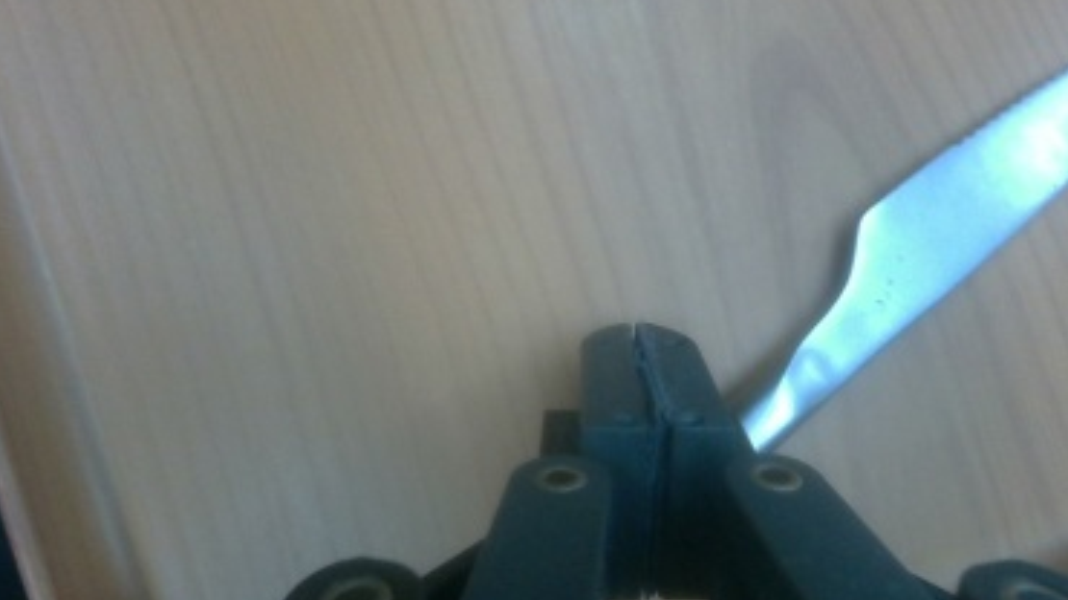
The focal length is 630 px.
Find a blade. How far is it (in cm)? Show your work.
Position in the image: (951, 220)
Edge pixels: (919, 172), (990, 252)
Size in pixels = sqrt((990 - 919)^2 + (252 - 172)^2) = 107 px
Actual size: about 2.2 cm
Depth = focal length * actual size / size in pixels = 630 * 2.2 / 107 = 13.0 cm
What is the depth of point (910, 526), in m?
0.126
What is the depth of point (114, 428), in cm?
11.2
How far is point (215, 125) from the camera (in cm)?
11.5
